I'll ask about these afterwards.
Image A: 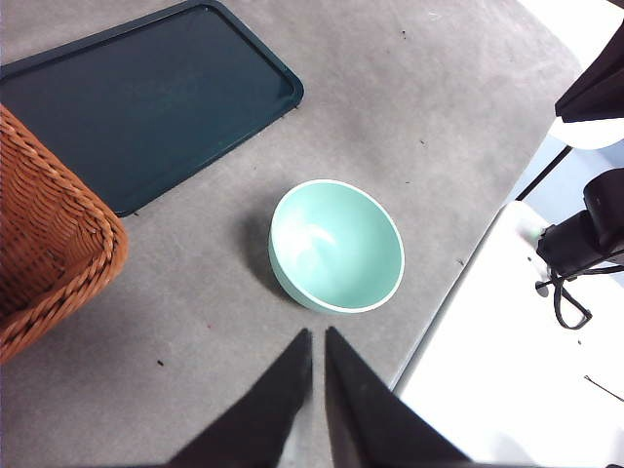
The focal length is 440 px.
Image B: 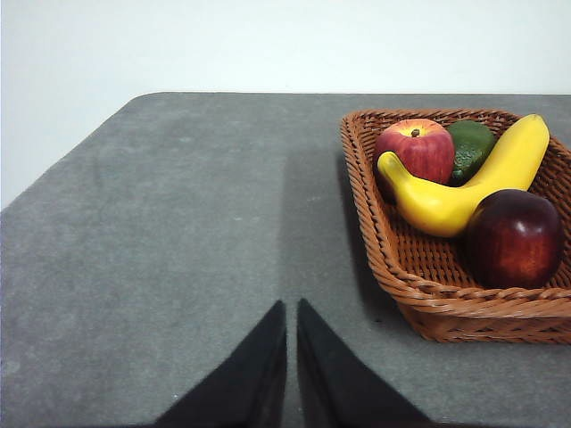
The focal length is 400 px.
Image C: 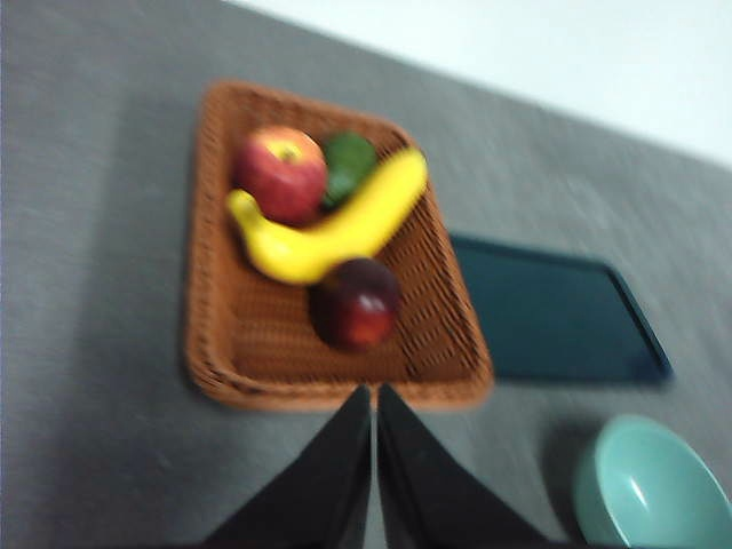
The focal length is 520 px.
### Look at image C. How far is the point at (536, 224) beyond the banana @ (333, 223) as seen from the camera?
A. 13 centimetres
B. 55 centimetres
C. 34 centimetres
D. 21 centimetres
D

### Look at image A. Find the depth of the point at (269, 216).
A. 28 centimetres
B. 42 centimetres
B

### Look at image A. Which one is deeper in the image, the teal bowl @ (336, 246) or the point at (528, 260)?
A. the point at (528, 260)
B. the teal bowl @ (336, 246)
A

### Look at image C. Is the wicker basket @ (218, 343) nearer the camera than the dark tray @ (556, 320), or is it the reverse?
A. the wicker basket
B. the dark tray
A

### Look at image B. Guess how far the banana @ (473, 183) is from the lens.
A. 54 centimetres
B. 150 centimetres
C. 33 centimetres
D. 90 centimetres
C

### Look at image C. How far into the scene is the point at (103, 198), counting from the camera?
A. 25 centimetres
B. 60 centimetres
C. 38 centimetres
C

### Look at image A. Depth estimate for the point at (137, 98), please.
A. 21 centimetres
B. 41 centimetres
B

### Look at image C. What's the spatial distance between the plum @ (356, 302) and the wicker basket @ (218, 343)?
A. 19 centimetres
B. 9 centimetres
B

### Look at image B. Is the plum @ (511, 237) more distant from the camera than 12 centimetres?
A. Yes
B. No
A

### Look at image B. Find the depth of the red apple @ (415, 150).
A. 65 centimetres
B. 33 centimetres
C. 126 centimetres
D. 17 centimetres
B

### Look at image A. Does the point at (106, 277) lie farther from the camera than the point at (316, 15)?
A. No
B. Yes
A

